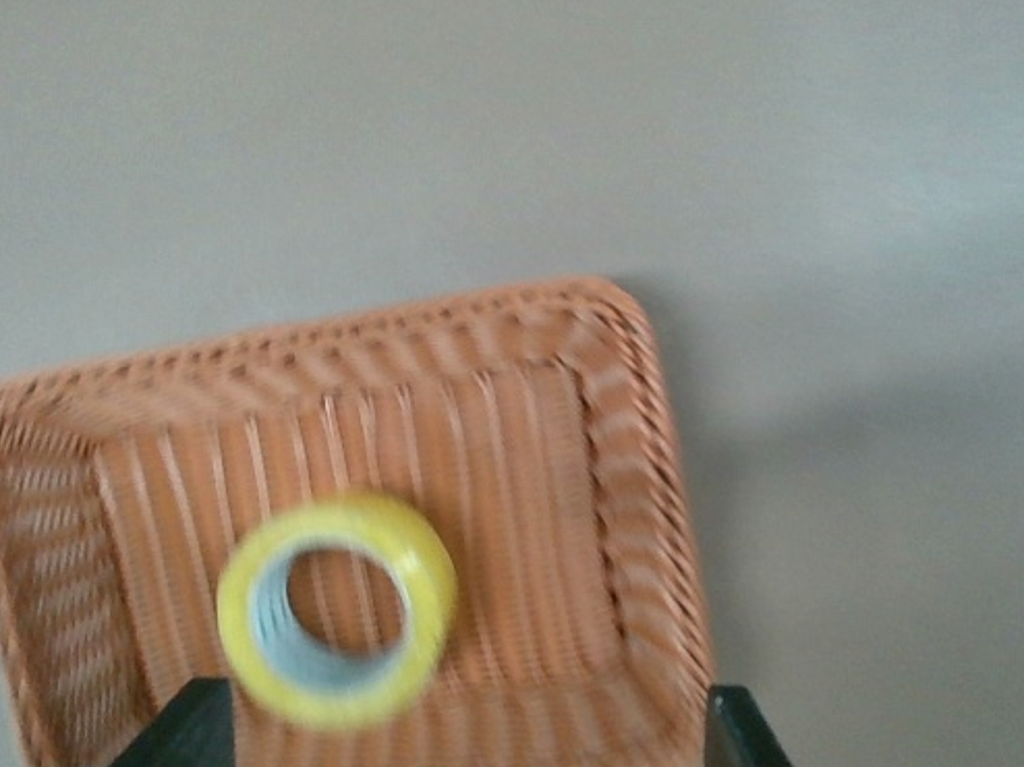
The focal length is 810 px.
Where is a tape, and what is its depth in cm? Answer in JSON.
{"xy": [311, 685], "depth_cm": 40.8}
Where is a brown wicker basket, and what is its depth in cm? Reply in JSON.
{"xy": [504, 407], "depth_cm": 42.9}
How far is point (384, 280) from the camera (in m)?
0.43
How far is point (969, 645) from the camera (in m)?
0.43
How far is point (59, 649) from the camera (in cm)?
41.7
